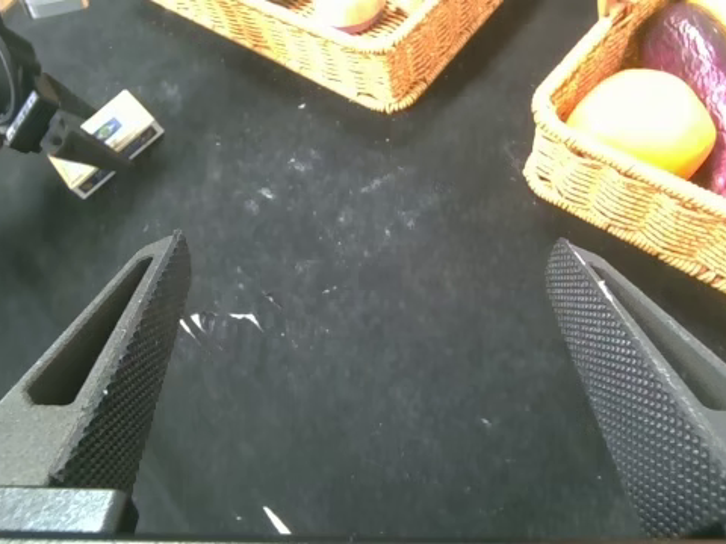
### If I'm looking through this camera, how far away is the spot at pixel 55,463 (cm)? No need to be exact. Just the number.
7

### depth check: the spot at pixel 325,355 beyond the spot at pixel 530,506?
Yep

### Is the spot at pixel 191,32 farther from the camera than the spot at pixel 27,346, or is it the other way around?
spot at pixel 191,32

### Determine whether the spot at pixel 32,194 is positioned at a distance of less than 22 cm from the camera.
Nope

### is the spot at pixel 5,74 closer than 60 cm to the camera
Yep

